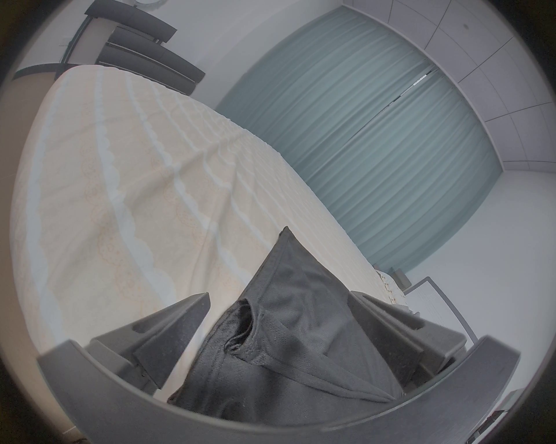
Q: Estimate the camera's range to the surface at 298,159. Tell me briefly.
A: 5.2 feet from the camera.
Q: What's the camera's distance to the surface at 209,187? Tell me briefly.
A: It's about 0.7 feet away.
Q: What's the distance from my viewpoint to the surface at 379,142? Tell me briefly.
A: I'd estimate 4.2 feet.
Q: How far is the surface at 325,157 from where the picture was taken? Tell me briefly.
A: The camera is 4.9 feet from the surface at 325,157.
Q: Find out if the surface at 184,108 is farther than 0.4 feet from the camera
Yes or no?
A: Yes.
